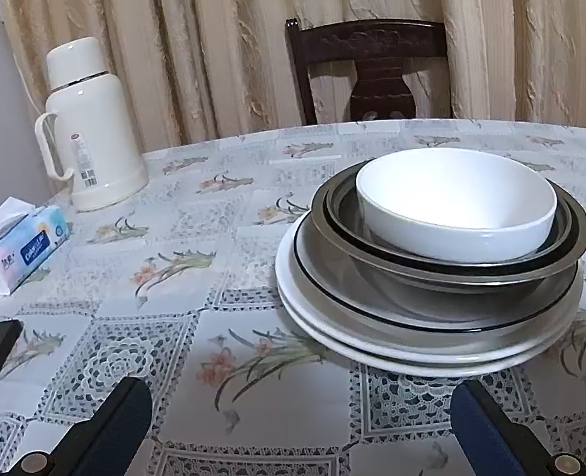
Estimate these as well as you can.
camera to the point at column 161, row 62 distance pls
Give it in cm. 83.0
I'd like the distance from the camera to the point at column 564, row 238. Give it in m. 0.158
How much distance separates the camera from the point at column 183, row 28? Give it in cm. 78.3
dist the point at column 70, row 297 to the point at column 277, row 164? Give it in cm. 32.8
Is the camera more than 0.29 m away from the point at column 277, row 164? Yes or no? yes
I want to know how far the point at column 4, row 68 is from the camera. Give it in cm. 84.1
